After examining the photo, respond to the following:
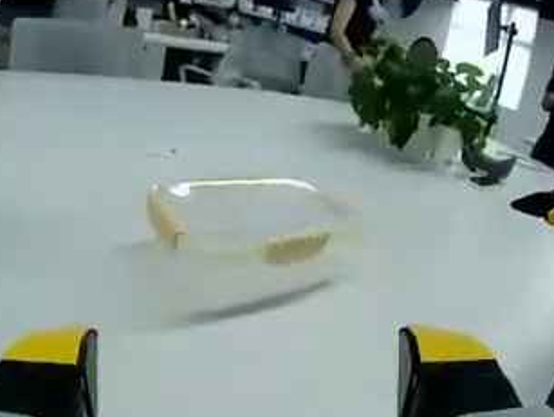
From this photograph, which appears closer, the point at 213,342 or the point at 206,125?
the point at 213,342

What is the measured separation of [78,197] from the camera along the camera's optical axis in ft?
1.30

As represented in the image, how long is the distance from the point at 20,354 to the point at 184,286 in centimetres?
24.0

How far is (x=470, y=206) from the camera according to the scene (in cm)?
69.4

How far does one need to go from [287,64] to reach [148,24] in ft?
10.41

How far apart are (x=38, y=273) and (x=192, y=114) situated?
24.47 inches

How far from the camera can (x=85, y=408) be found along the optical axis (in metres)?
0.08

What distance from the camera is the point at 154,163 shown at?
53.5 centimetres

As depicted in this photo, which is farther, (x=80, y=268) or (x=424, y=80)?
(x=424, y=80)

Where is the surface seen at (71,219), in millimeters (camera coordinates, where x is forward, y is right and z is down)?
(356, -212, 17)

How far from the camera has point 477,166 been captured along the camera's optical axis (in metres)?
0.96

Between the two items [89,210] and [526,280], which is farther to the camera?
[526,280]

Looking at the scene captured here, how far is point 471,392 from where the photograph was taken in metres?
0.07

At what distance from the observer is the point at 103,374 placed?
215 millimetres

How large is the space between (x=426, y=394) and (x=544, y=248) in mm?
683

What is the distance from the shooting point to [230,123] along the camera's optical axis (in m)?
0.83

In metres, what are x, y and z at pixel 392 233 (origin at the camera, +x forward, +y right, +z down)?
(0.514, 0.159, 0.038)

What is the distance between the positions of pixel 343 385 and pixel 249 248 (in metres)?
0.13

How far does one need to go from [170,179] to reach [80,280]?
0.24 m

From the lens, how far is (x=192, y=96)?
100.1 centimetres

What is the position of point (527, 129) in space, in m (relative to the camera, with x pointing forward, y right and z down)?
(4.700, 3.743, -1.029)

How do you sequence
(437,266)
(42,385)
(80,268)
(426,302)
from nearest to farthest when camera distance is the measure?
(42,385), (80,268), (426,302), (437,266)

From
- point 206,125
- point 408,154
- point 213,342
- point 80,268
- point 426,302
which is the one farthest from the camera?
point 408,154
